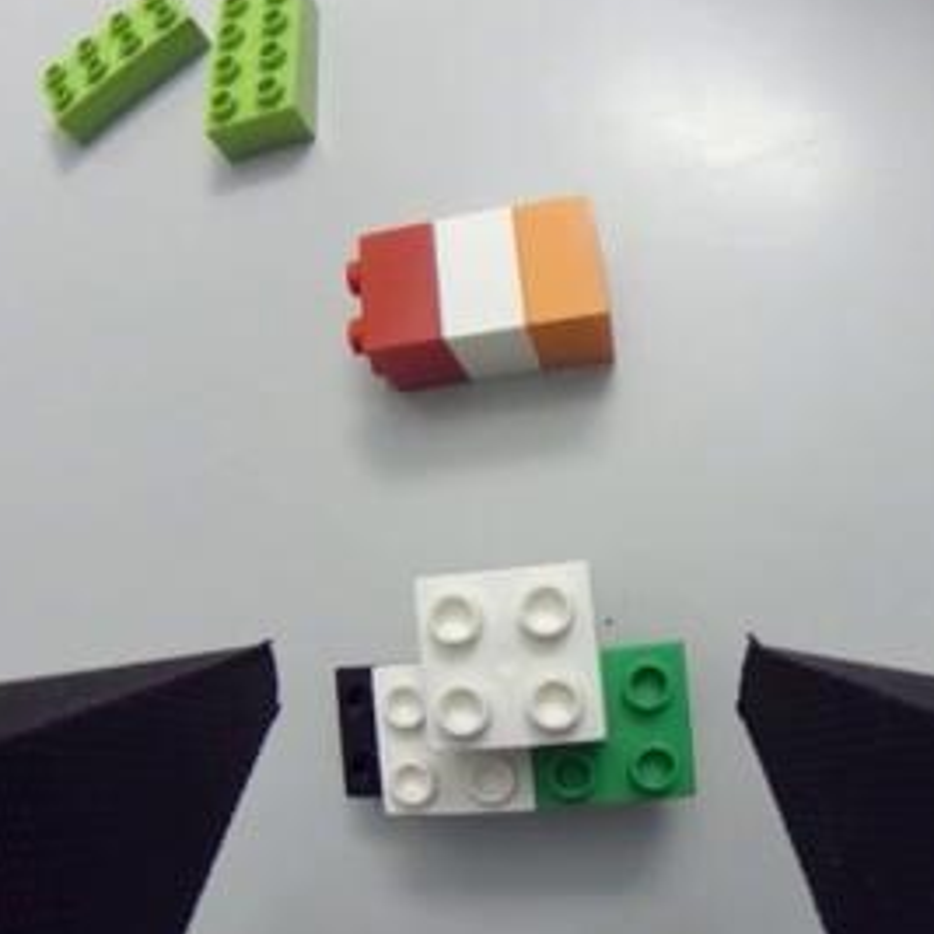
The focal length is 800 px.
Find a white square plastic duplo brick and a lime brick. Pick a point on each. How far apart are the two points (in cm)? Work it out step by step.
White square plastic duplo brick: pixel (505, 620), depth ≈ 13.5 cm
Lime brick: pixel (145, 43), depth ≈ 23.8 cm
Difference across the image ≈ 21.9 cm
Depth difference = 23.8 - 13.5 = 10.3 cm
Total distance = sqrt(difference across the image^2 + depth difference^2) = sqrt(21.9^2 + 10.3^2) = 24.2 cm
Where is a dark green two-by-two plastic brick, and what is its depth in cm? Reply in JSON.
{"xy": [634, 764], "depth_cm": 14.0}
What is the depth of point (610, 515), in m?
0.193
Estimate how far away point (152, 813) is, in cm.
7.7
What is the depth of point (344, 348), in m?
0.215
